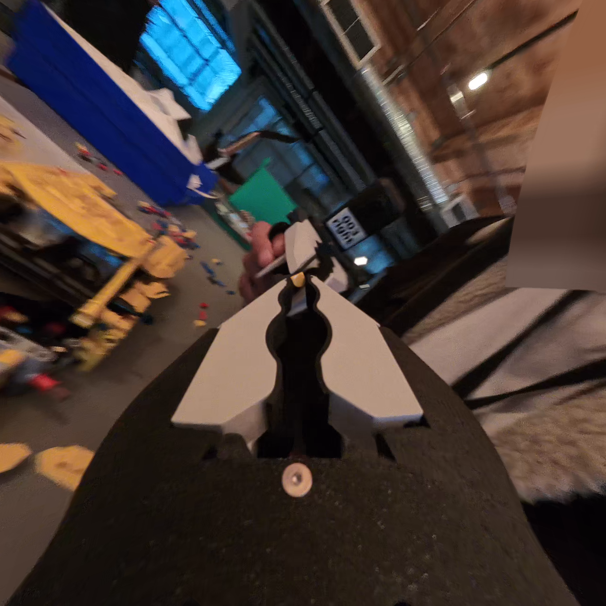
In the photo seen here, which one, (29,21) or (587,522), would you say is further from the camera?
(29,21)

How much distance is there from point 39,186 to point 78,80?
1.360 ft

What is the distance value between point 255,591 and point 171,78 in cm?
701.5

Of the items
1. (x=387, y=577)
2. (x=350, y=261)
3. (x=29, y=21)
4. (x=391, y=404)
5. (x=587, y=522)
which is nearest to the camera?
(x=387, y=577)

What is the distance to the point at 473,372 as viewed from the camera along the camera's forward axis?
0.228 meters

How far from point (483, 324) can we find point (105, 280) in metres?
0.326

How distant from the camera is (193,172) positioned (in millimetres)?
445

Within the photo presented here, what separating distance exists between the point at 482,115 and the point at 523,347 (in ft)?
13.550

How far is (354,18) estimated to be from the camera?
105.74 inches

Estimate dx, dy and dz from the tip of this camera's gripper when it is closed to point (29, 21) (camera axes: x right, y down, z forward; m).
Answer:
(-0.380, -0.375, 0.200)

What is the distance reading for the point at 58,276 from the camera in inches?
5.50

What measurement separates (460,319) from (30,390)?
0.329 metres

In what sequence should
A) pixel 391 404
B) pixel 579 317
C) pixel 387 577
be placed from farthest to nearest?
pixel 579 317 > pixel 391 404 > pixel 387 577

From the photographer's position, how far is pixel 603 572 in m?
0.122

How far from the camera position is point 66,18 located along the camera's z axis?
0.822m

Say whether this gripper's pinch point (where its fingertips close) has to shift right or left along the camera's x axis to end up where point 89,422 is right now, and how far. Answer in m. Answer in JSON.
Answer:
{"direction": "left", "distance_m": 0.118}

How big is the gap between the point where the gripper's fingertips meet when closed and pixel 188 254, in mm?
331

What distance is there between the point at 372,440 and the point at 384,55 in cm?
497.5

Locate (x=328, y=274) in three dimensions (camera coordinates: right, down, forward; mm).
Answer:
(18, -20, 178)

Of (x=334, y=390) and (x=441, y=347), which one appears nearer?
(x=334, y=390)

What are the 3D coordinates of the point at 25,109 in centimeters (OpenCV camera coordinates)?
(-36.0, -25.0, 33.0)

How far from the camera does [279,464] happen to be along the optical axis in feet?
0.170

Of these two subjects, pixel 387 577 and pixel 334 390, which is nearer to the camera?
pixel 387 577

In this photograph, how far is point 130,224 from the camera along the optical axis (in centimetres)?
18.9

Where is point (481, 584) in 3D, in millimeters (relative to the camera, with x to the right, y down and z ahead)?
(27, 42, 38)

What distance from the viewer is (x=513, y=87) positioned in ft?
8.494

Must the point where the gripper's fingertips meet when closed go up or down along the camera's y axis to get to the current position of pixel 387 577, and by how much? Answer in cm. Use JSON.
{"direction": "down", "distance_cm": 5.6}
